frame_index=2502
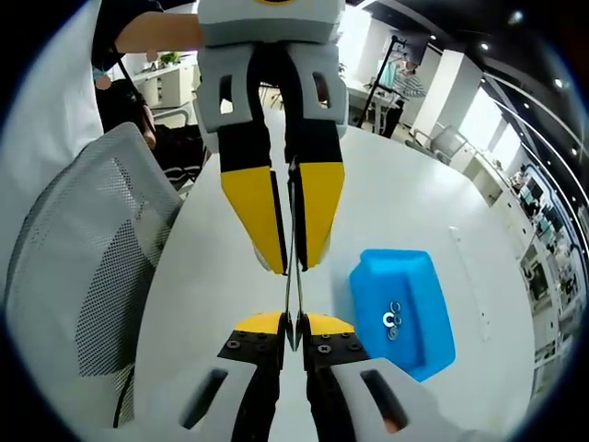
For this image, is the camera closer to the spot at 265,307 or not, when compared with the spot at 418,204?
yes

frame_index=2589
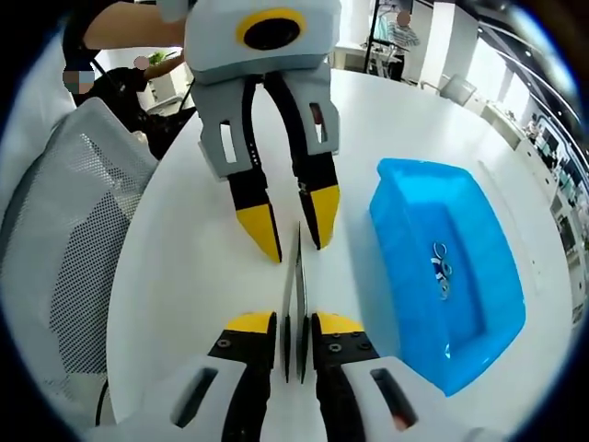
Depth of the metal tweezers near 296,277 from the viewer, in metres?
about 0.14 m

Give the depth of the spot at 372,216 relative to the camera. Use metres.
about 0.16 m

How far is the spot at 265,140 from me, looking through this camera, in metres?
about 0.23 m

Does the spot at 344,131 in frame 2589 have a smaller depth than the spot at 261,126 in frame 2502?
no

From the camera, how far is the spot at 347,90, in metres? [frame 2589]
about 0.35 m

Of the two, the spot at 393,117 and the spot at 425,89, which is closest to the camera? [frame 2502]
the spot at 393,117

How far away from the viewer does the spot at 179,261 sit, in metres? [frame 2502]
about 0.21 m

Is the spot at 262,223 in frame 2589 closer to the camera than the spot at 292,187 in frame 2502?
no

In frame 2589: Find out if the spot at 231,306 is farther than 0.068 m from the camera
yes

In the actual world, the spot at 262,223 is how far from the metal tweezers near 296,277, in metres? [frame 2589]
about 0.05 m

